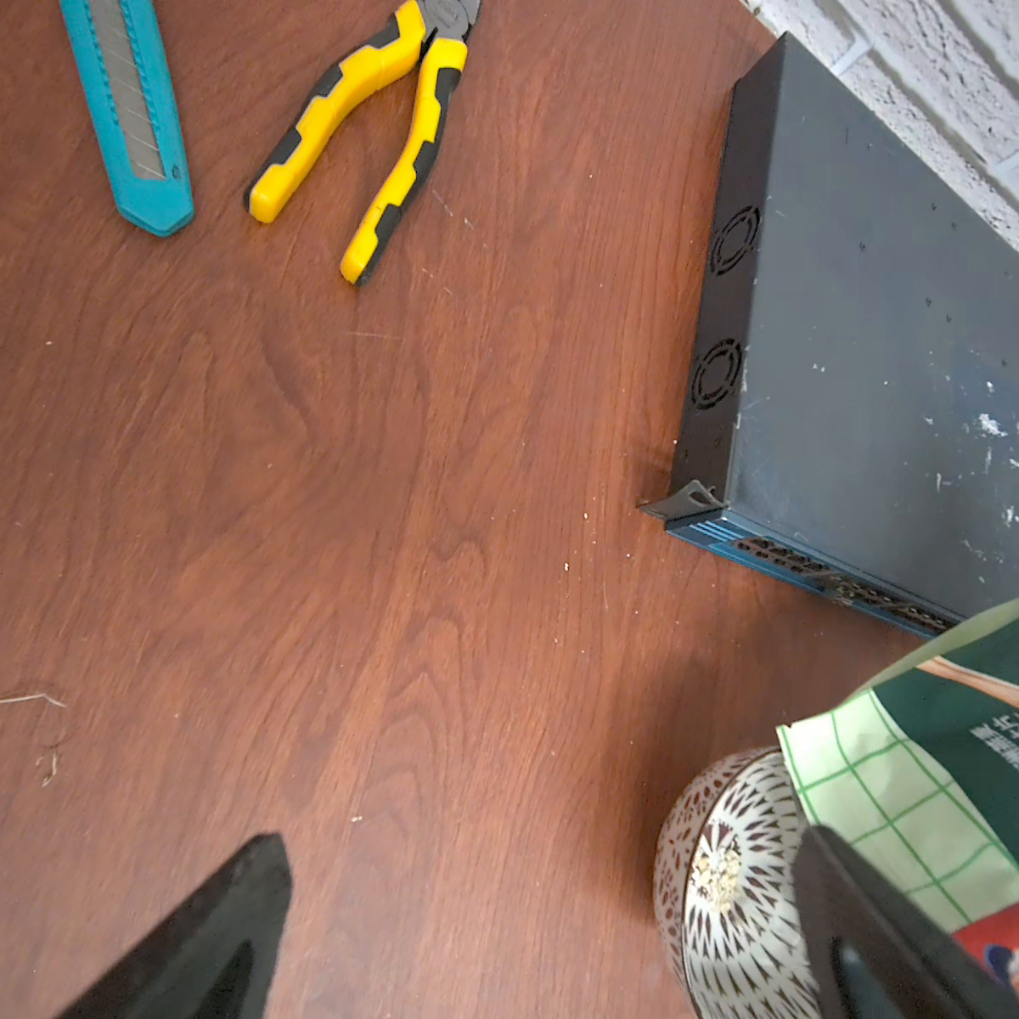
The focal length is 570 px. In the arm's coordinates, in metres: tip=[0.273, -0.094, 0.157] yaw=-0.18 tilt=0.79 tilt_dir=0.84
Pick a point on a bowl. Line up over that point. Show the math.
Bowl: pixel (721, 881)
Where the gripper would land: (371, 728)
Offset right in the picture ≈ 0.125 m
Offset up in the picture ≈ -0.055 m
Picture right, in the arm's axes = (cos(yaw), sin(yaw)) = (cos(-0.18), sin(-0.18)) = (0.984, -0.179)
Picture up, in the arm's axes = (-sin(yaw), cos(yaw)) = (0.179, 0.984)
Move = offset right · picture right + offset up · picture up = 0.125 · (0.984, -0.179) + (-0.055) · (0.179, 0.984) = (0.113, -0.076) m
New position = tip + move = (0.273, -0.094) + (0.113, -0.076) = (0.386, -0.170) m
Length of the move = √(0.113² + (-0.076)²) = 0.136 m
Already lined up (within 0.02 m)? 0.136 ≥ 0.02, so no
